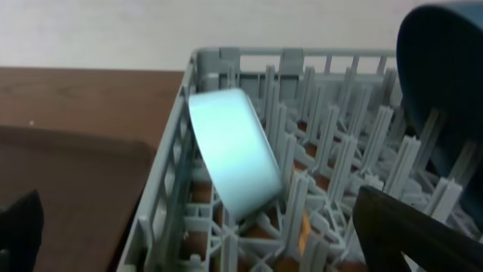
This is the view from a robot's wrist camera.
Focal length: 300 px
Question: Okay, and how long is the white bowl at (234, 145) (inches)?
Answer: about 4.1 in

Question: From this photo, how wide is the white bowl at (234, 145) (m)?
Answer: about 0.052 m

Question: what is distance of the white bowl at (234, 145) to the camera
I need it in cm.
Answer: about 22.5 cm

